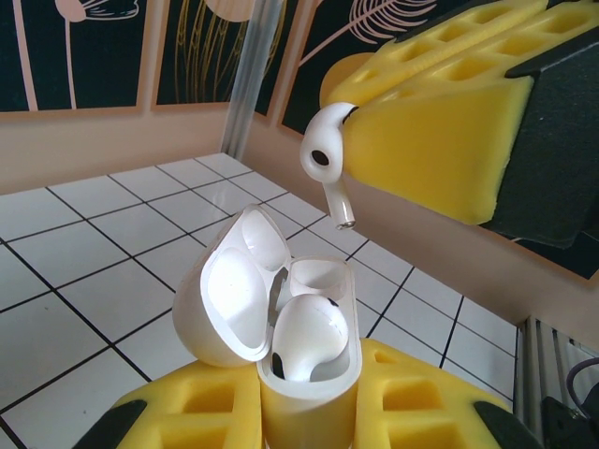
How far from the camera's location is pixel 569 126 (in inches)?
3.01

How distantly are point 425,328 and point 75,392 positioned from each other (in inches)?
17.83

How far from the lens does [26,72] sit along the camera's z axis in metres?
0.47

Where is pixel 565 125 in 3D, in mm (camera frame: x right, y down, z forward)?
(56, -21, 76)

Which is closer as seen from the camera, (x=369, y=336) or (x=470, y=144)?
(x=470, y=144)

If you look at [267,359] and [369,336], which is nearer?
[267,359]

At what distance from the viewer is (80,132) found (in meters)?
0.57

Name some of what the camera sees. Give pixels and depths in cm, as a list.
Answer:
- white charging case [229, 299]: 7.6 cm

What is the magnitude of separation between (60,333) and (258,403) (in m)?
0.39

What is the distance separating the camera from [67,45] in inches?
19.29

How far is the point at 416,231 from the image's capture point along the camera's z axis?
751 mm

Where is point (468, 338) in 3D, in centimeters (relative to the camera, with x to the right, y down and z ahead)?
(26.4, 17.3, 57.0)

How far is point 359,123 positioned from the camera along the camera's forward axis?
8.4 centimetres

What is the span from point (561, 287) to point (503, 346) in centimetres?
18.0

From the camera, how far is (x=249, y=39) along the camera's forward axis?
2.543ft

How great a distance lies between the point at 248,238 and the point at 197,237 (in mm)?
486

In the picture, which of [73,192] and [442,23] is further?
[73,192]

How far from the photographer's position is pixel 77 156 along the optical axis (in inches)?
22.92
